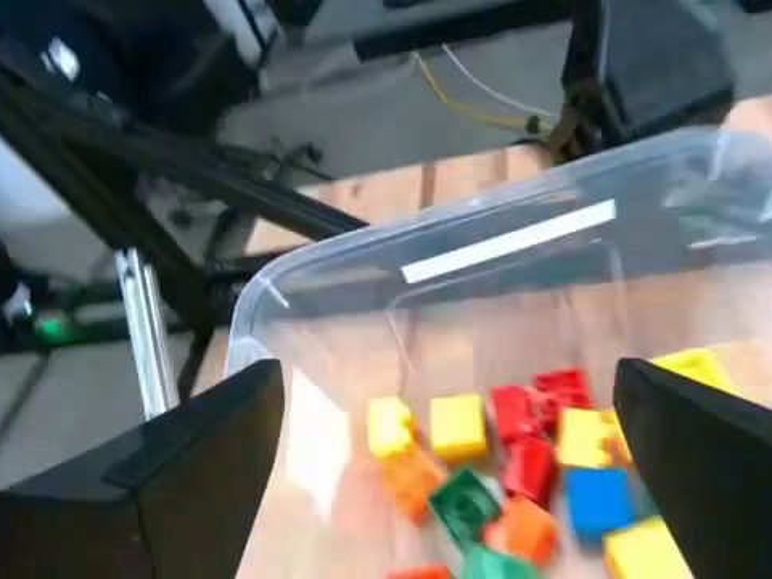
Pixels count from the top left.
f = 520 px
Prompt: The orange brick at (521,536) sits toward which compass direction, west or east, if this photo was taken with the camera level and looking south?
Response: west

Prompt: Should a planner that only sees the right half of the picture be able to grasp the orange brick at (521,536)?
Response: yes

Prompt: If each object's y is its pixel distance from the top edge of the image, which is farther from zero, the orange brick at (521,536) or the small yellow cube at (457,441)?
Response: the orange brick

